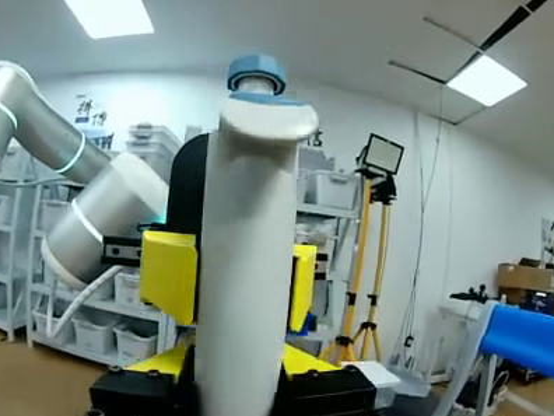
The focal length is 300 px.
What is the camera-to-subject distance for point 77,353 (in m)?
1.581

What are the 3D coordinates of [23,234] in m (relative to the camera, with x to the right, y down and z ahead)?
(-2.234, 0.178, 1.899)

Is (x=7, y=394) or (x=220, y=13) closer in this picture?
(x=7, y=394)

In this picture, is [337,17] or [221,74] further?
[221,74]

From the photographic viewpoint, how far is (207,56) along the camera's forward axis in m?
2.328

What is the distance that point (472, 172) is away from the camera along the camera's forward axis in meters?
2.740

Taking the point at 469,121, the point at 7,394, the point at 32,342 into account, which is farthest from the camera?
the point at 469,121

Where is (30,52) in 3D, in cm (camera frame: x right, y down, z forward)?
(-230.9, -164.7, 183.1)

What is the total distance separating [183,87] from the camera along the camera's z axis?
2.475 m

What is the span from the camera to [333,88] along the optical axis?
2.641 metres

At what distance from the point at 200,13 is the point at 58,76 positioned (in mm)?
1916

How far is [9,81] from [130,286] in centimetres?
166.0

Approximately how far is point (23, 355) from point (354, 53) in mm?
3480

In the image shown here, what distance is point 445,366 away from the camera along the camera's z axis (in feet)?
7.638

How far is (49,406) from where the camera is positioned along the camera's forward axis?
38.33 inches

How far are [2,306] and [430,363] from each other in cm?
415.2

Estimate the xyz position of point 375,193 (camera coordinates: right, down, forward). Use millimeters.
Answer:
(755, -117, 2171)

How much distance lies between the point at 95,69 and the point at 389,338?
3857mm

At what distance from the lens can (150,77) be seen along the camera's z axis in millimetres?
2456

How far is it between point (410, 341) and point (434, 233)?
3.367 feet

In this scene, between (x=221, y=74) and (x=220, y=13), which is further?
(x=221, y=74)

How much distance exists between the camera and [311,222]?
2154 mm

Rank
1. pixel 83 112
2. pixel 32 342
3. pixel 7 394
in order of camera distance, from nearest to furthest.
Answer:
pixel 7 394 → pixel 32 342 → pixel 83 112
